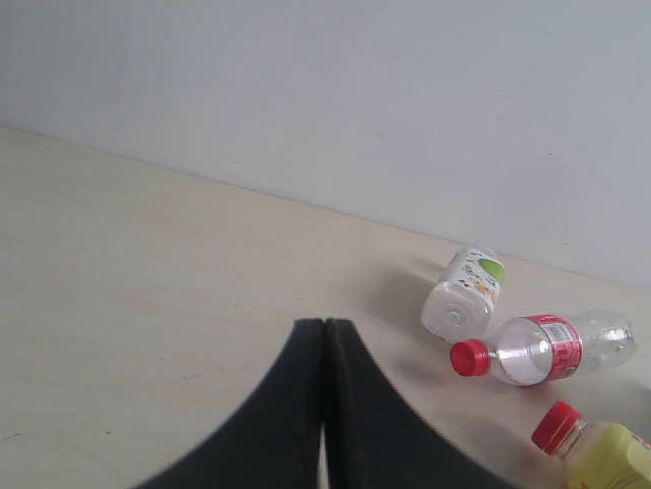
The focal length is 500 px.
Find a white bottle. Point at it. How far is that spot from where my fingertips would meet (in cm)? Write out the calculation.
Where the fingertips would meet: pixel (330, 355), depth ≈ 12.0 cm
White bottle: pixel (460, 305), depth ≈ 49.0 cm
Ahead = object depth - fingertip depth = 49.0 - 12.0 = 37.0 cm
Right of the fingertips ≈ 13.2 cm
Down from the fingertips ≈ 4.9 cm
Straight-line distance = sqrt(ahead^2 + right^2 + down^2) = sqrt(37.0^2 + 13.2^2 + 4.9^2) = 39.6 cm
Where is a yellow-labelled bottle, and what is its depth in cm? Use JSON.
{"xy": [602, 455], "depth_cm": 36.1}
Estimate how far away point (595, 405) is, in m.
0.50
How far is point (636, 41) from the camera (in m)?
0.63
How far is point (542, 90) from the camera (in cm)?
65.6
